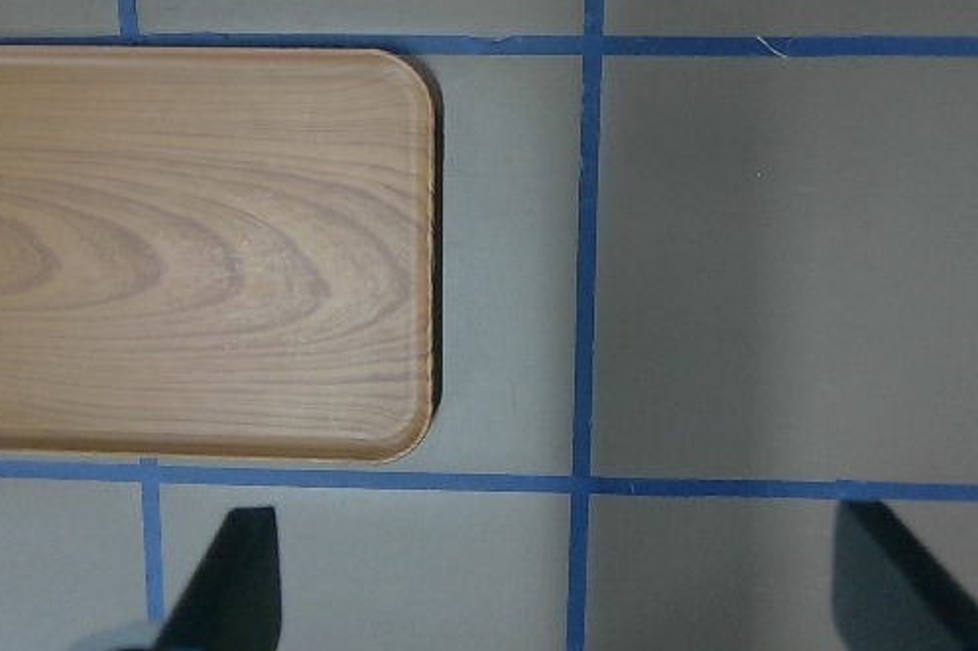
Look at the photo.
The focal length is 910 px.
which way to nudge the arm for the tray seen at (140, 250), left or right left
How much does the wrist need to advance for the fingertips to be even with the tray? I need it in millimetres. 334
